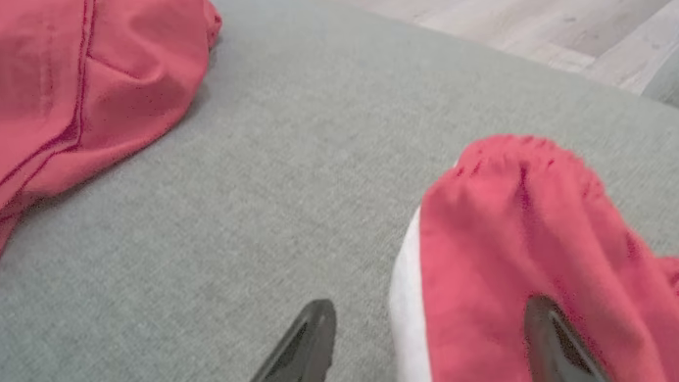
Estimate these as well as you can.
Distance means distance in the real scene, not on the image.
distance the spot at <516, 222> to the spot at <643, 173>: 0.129 m
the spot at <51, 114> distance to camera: 0.244 m
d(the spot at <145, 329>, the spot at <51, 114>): 0.127 m
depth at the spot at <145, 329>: 0.166 m
